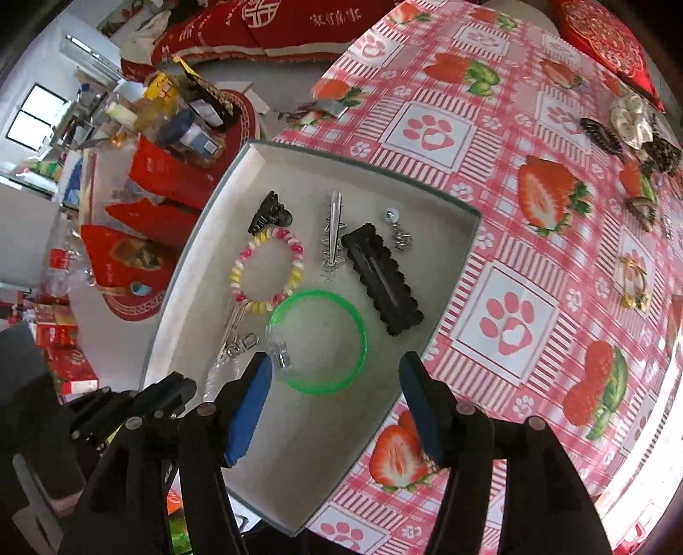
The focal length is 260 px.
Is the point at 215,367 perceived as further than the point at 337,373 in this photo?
Yes

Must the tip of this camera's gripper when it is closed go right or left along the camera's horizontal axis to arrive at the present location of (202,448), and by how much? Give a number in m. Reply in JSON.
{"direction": "left", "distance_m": 0.039}

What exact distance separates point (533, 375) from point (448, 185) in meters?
0.17

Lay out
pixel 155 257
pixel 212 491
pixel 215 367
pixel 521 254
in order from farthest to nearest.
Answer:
pixel 155 257 → pixel 215 367 → pixel 521 254 → pixel 212 491

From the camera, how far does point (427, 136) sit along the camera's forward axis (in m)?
0.20

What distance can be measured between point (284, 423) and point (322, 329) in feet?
0.28

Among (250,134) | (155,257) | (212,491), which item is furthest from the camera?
(250,134)

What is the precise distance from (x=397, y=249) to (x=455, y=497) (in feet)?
0.54

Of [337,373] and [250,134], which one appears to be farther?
[250,134]

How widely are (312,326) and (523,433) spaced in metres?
0.16

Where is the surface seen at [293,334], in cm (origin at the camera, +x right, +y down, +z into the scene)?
(-3.2, 3.3, 20.0)

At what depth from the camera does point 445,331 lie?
175 mm

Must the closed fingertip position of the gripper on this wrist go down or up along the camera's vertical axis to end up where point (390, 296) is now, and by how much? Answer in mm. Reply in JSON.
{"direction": "up", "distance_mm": 33}

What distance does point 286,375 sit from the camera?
0.647ft

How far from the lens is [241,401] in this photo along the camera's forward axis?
85 mm

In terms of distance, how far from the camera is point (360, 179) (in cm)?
18.8

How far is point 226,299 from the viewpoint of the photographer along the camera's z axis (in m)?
0.22

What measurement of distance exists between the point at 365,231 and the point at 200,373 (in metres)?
0.20

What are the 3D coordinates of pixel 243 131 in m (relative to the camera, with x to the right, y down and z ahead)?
(-0.220, -0.385, 0.523)

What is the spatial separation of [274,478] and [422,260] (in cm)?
22.4

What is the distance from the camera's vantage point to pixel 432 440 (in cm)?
7.1

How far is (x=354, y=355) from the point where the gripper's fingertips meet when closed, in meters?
0.06

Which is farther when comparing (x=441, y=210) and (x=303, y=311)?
(x=303, y=311)

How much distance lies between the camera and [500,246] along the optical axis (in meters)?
0.17

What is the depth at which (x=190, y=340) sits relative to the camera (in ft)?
0.76

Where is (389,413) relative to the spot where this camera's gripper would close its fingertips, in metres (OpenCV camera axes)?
(0.032, 0.038, 0.016)

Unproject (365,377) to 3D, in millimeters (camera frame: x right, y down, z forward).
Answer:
(22, 62, 181)
